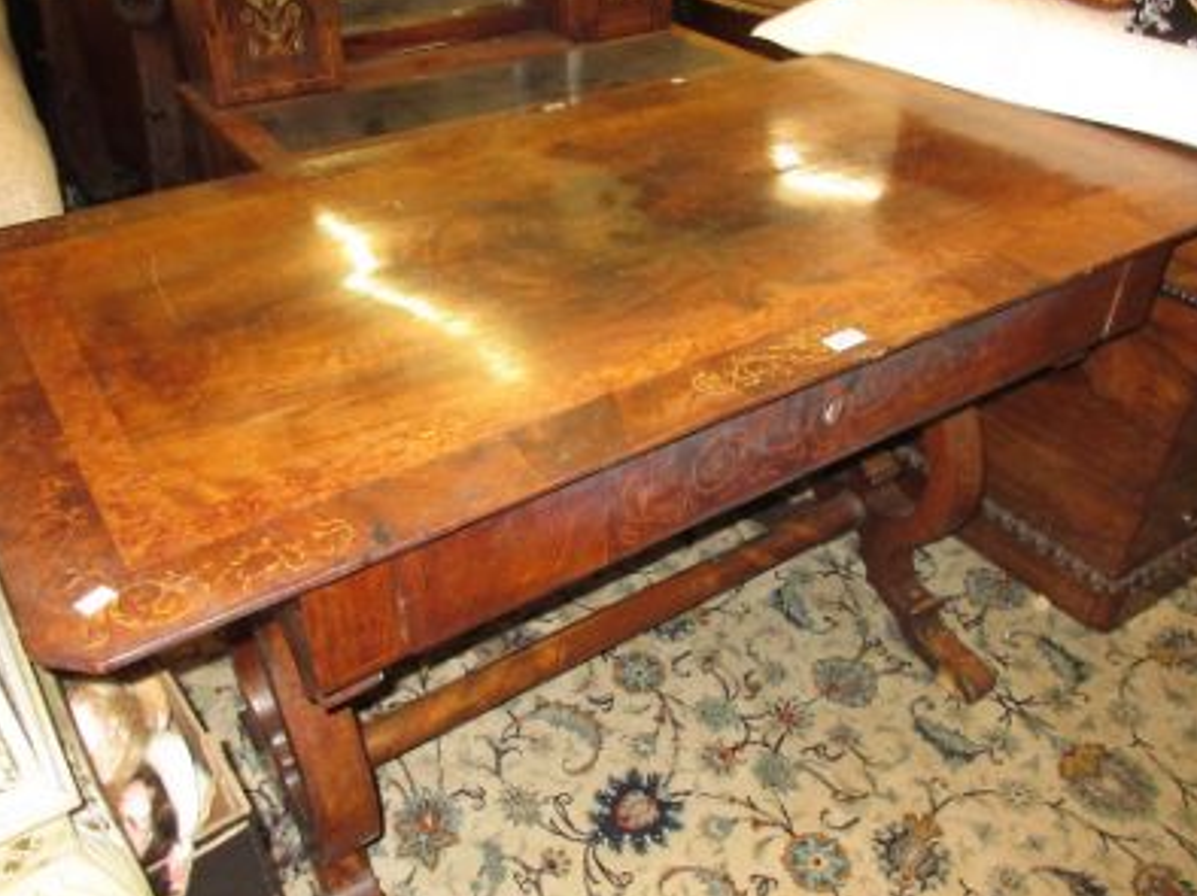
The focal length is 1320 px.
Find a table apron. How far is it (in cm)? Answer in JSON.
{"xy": [688, 484], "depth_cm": 126.8}
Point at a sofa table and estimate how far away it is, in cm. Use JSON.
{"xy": [524, 387], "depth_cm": 121.2}
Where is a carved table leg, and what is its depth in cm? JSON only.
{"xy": [323, 788], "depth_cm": 145.3}
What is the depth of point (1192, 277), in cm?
176.4
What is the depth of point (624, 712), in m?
1.92
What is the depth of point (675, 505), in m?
1.28
